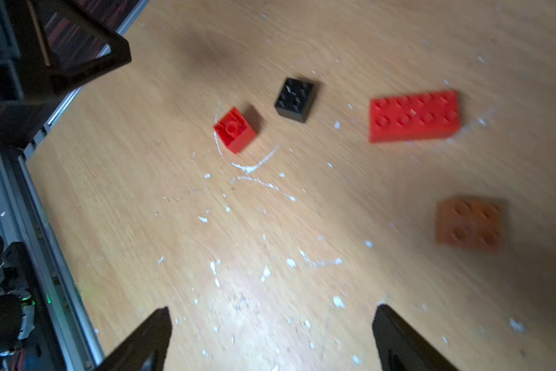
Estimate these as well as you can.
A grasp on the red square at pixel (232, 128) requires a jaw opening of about 0.037 m.
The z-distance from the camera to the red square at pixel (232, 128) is 0.243 m.
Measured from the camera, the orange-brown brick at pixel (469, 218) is 0.164 m away.
